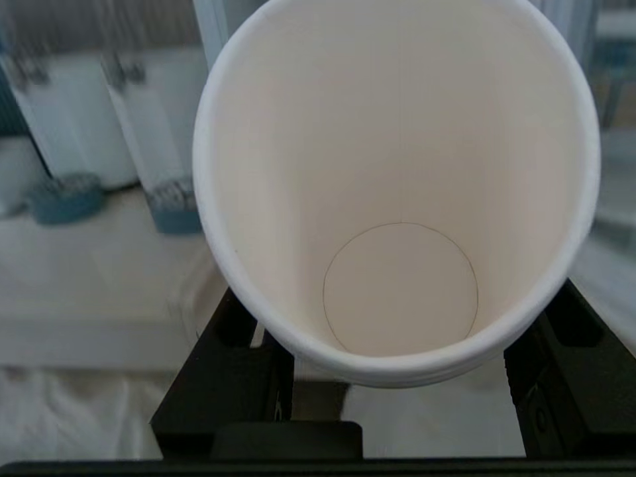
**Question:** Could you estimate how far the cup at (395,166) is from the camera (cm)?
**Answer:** 14.0 centimetres.

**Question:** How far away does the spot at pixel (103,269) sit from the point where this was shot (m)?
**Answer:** 0.626 metres.

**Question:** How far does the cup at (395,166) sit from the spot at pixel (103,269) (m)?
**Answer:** 0.586 metres.

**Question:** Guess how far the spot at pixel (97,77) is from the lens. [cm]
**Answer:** 77.0 centimetres.

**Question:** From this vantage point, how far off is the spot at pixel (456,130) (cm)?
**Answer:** 12.2 centimetres.

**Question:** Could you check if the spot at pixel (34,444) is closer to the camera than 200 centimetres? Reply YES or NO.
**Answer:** YES.

